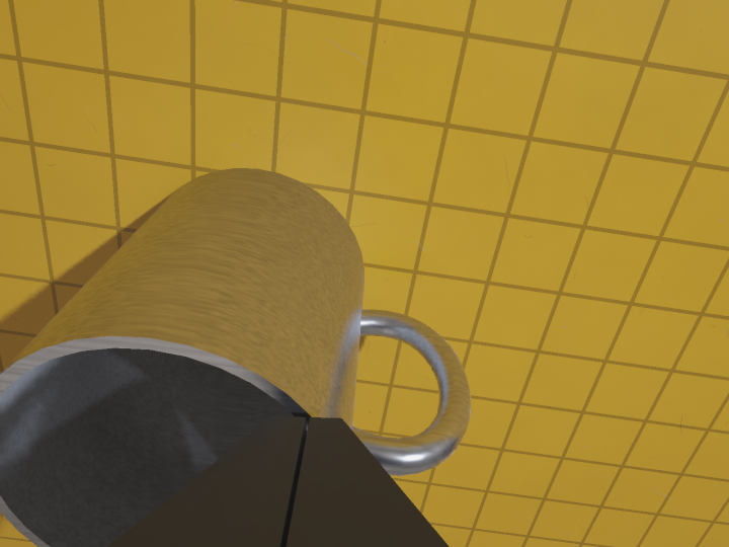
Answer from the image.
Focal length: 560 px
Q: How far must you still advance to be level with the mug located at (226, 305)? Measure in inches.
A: Approx. 0.9 in.
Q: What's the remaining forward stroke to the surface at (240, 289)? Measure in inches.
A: Something like 1.2 in.
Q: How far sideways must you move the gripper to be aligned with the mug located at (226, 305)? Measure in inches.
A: 0.8 in left, approximately.
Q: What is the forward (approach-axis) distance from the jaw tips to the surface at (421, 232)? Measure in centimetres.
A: 11.1 cm in the pointing direction.
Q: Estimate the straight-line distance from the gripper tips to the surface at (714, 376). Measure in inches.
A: Roughly 8.2 in.
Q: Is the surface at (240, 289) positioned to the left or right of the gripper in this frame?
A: Looks like left.
